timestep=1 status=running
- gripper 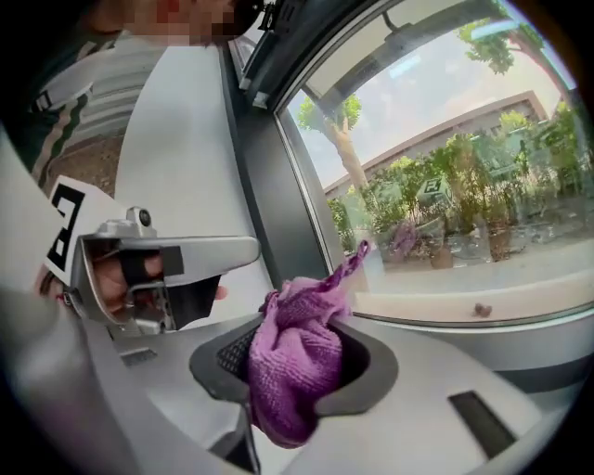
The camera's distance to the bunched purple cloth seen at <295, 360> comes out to 6.0 cm.
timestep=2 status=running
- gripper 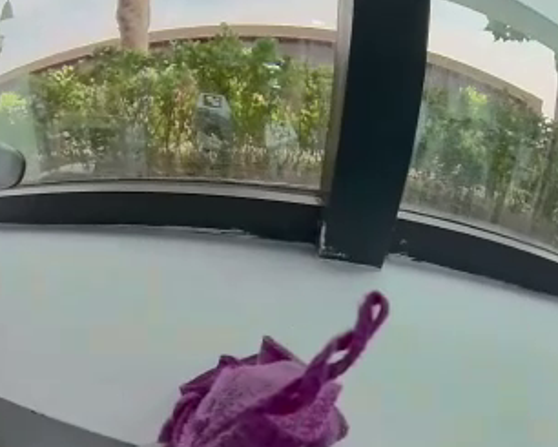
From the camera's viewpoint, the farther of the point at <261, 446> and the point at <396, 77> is the point at <396, 77>.
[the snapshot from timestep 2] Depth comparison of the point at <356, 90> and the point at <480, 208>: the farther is the point at <480, 208>.
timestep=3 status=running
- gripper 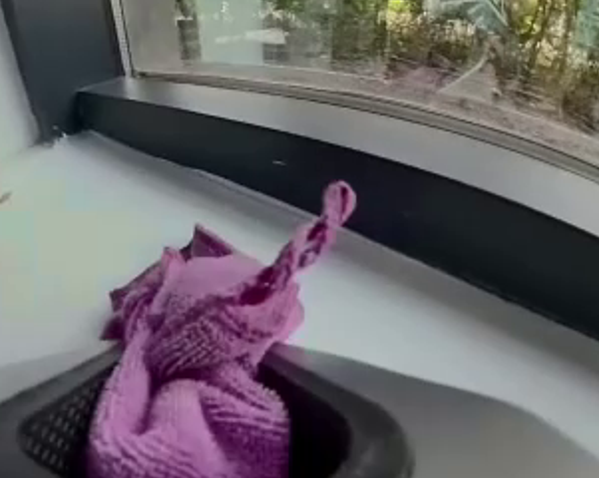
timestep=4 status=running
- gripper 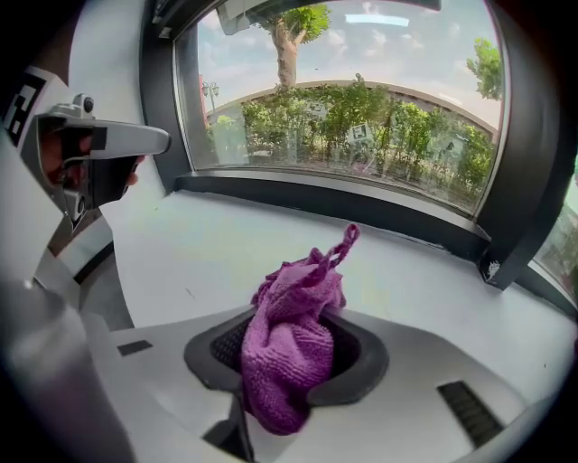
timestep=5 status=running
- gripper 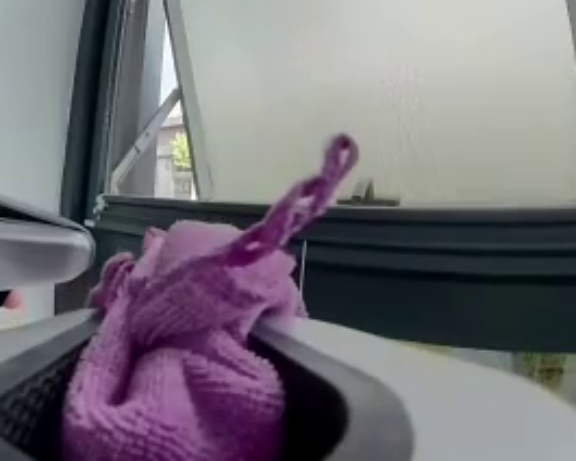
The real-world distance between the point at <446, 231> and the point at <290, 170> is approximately 33.0 cm.
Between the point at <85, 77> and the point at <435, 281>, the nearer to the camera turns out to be the point at <435, 281>.
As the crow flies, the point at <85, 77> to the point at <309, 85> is 41.7 cm.
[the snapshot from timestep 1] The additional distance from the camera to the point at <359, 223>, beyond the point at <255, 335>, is 17.8 cm.
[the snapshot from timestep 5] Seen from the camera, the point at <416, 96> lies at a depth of 48.2 cm.
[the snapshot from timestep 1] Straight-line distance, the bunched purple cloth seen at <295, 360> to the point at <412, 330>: 22.7 cm.
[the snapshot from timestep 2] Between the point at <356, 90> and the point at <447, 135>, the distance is 20.9 cm.
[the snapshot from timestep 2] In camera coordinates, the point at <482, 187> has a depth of 41.2 cm.
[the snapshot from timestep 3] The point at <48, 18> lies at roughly 17.8 cm from the camera.
